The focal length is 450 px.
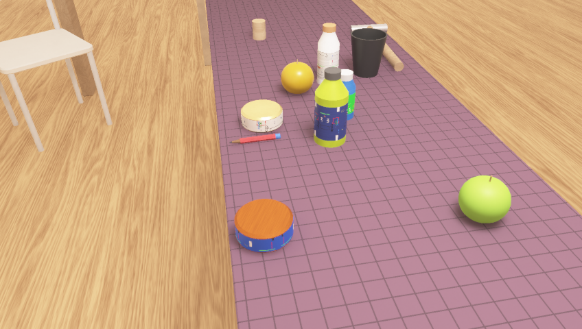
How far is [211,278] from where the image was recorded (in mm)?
1623

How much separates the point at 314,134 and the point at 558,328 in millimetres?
497

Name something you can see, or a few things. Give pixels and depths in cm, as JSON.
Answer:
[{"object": "cylinder", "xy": [259, 29], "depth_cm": 130.7}, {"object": "bottle", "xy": [327, 50], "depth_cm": 101.6}, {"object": "cup", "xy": [367, 51], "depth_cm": 105.3}, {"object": "pencil", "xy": [257, 138], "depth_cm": 86.2}]

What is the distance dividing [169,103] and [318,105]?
211.1 centimetres

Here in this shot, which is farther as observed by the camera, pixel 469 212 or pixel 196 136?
pixel 196 136

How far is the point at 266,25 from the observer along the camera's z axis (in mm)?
1435

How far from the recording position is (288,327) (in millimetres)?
531

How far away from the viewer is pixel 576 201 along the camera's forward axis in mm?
1952

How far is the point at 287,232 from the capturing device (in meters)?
0.624

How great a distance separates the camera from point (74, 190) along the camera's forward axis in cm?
205.0

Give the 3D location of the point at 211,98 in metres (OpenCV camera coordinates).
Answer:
(-0.500, -0.415, 2.795)

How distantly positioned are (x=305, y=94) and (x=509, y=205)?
1.726 ft

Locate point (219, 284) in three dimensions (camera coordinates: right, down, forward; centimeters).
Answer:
(-25.5, 43.0, 160.2)

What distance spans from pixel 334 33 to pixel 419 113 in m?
0.263

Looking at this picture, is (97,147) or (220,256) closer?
(220,256)

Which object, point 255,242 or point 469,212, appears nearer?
point 255,242

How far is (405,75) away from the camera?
1.114 m

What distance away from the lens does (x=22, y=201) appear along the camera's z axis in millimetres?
1994
